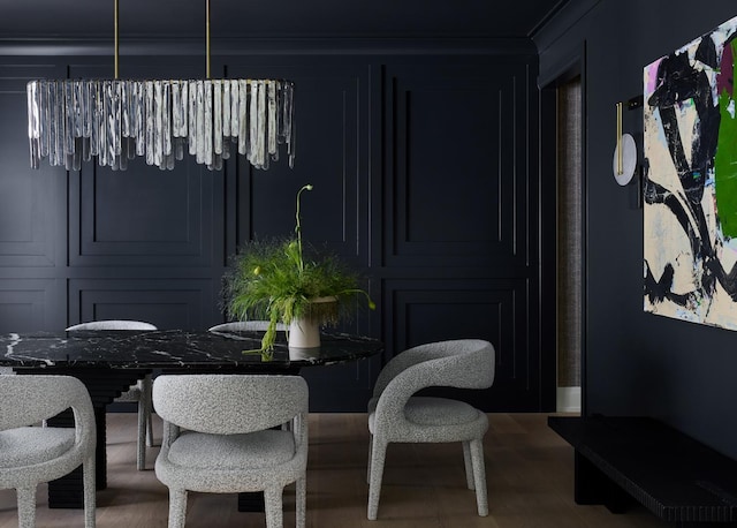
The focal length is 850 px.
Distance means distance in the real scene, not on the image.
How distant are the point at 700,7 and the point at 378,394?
210 cm

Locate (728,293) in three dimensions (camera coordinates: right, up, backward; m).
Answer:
(1.20, -0.10, -2.84)

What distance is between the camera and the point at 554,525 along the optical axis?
344 centimetres

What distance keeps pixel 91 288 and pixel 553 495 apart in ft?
10.8

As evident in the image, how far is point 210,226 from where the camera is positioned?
18.5 feet

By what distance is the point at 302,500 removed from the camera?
10.1 feet

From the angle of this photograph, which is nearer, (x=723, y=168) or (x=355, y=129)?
(x=723, y=168)

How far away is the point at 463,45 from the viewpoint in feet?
18.4

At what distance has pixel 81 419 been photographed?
2928 millimetres

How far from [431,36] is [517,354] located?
217 centimetres

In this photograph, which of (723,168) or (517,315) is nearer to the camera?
(723,168)

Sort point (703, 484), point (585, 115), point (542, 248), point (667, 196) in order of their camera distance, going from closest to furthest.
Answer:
point (703, 484) → point (667, 196) → point (585, 115) → point (542, 248)

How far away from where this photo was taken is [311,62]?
5.63 meters

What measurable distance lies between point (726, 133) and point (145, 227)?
152 inches

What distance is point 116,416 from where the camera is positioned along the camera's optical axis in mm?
5562

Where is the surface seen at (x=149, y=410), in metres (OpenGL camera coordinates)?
(-1.11, -0.75, -4.34)

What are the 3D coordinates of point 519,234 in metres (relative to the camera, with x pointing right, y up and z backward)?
(1.00, 0.19, -5.65)

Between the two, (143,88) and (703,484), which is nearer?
(703,484)

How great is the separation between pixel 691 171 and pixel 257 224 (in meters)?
3.18

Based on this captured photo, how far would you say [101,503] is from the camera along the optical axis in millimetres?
3699

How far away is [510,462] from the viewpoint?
4.43m

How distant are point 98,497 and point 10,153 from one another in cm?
279

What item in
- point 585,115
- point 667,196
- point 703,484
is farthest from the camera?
point 585,115
